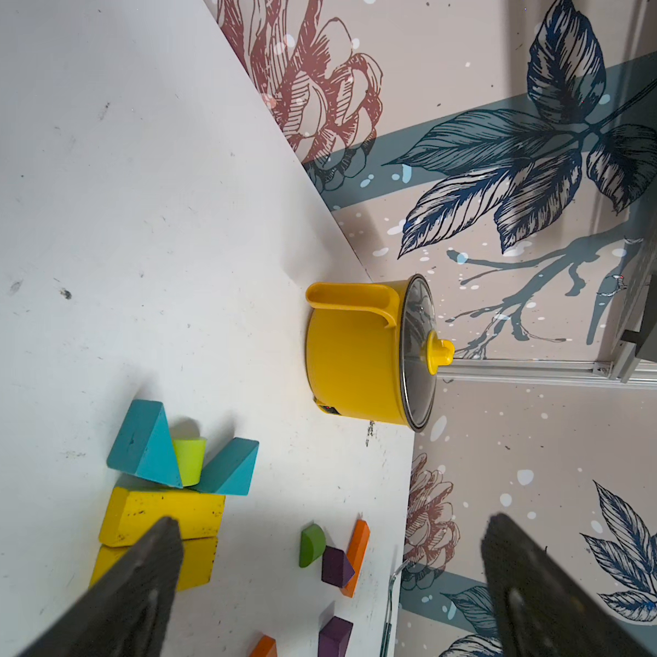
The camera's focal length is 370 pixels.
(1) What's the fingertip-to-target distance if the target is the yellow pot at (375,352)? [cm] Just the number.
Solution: 29.4
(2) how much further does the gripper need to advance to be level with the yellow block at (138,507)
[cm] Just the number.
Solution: 9.5
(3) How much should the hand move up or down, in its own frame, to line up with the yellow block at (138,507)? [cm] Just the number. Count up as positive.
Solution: -11.4
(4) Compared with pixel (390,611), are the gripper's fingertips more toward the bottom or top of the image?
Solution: top
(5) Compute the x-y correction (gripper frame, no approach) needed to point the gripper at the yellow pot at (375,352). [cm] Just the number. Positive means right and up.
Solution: 4.6, -11.3
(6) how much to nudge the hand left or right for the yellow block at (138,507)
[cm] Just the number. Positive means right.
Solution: -12.1
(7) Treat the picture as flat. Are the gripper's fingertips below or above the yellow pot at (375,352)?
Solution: below
